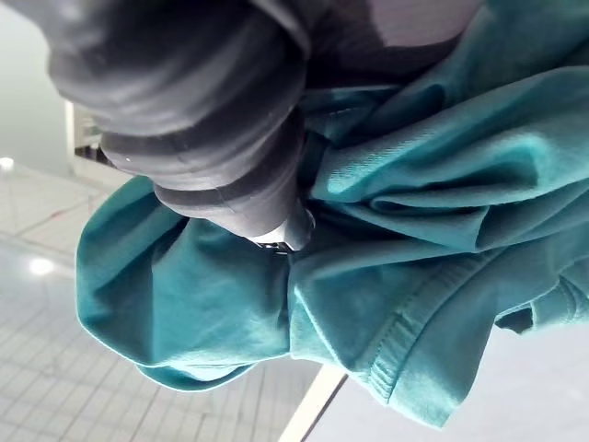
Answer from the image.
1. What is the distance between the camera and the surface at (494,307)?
0.095 m.
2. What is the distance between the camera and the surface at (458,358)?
0.093 m.
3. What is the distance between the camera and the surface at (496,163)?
0.078 m.
